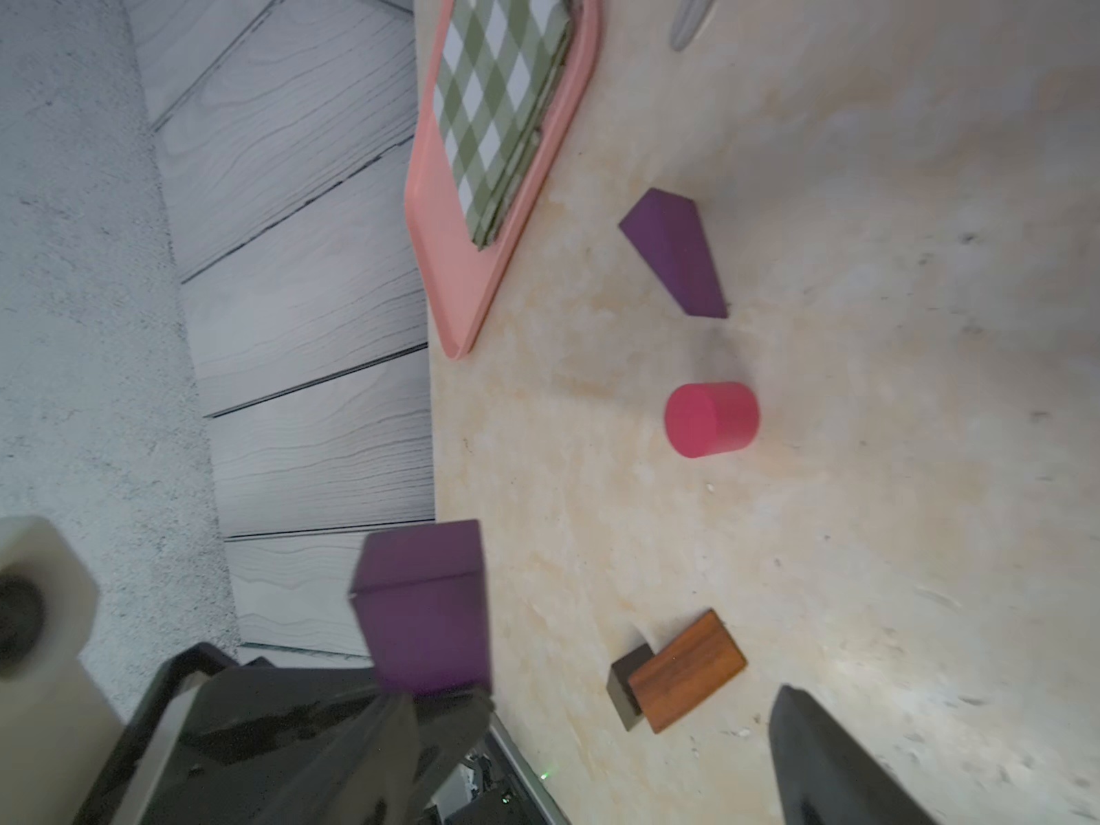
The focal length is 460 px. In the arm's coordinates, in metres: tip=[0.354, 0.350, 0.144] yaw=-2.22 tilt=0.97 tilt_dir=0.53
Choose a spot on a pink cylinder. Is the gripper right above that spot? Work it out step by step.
Pink cylinder: pixel (713, 416)
Spot straight below the gripper: (880, 557)
Gap right in the image ≈ -0.052 m
Gap up in the image ≈ 0.046 m
Image right, in the arm's axes = (cos(yaw), sin(yaw)) = (cos(-2.22), sin(-2.22)) = (-0.605, -0.797)
Image up, in the arm's axes = (-sin(yaw), cos(yaw)) = (0.797, -0.605)
Move = gap right × image right + gap up × image up = -0.052 × (-0.605, -0.797) + 0.046 × (0.797, -0.605) = (0.068, 0.014) m
Target = tip + move = (0.354, 0.350) + (0.068, 0.014) = (0.422, 0.364) m
Length of the move = √(0.068² + 0.014²) = 0.069 m
Lined up (within 0.02 m)? 0.069 ≥ 0.02, so no
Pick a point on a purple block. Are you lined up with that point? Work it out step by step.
Purple block: pixel (676, 238)
Spot straight below the gripper: (880, 557)
Gap right in the image ≈ -0.080 m
Gap up in the image ≈ 0.116 m
Image right, in the arm's axes = (cos(yaw), sin(yaw)) = (cos(-2.22), sin(-2.22)) = (-0.605, -0.797)
Image up, in the arm's axes = (-sin(yaw), cos(yaw)) = (0.797, -0.605)
Move = gap right × image right + gap up × image up = -0.080 × (-0.605, -0.797) + 0.116 × (0.797, -0.605) = (0.141, -0.006) m
Target = tip + move = (0.354, 0.350) + (0.141, -0.006) = (0.495, 0.344) m
Length of the move = √(0.141² + (-0.006)²) = 0.141 m
Lined up (within 0.02 m)? 0.141 ≥ 0.02, so no
